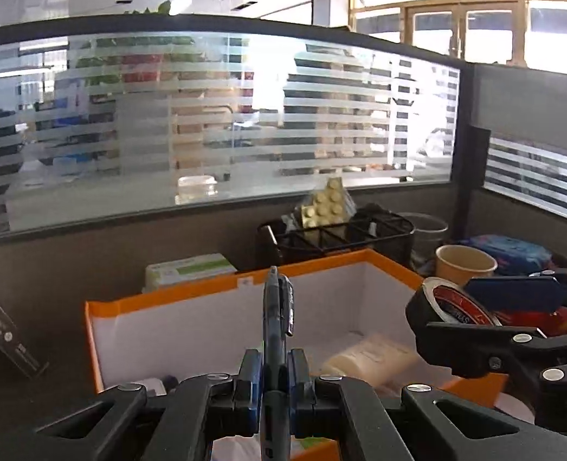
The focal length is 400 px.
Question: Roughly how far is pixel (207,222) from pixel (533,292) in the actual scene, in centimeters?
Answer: 36.3cm

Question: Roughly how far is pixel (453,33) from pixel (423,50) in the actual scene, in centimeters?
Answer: 415.5cm

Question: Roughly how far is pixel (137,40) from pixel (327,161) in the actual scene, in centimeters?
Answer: 28.4cm

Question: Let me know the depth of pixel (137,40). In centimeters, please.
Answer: 36.8cm

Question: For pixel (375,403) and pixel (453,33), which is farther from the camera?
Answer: Pixel (453,33)

